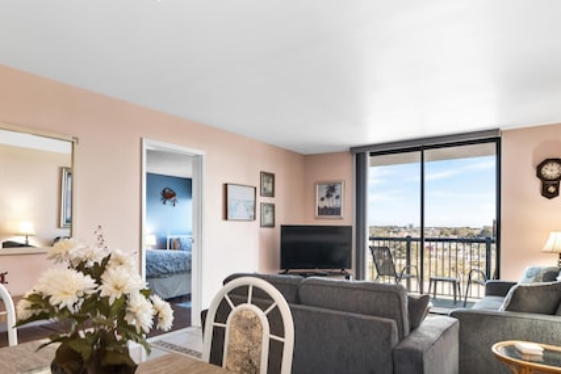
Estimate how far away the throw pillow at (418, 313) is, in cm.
236.1
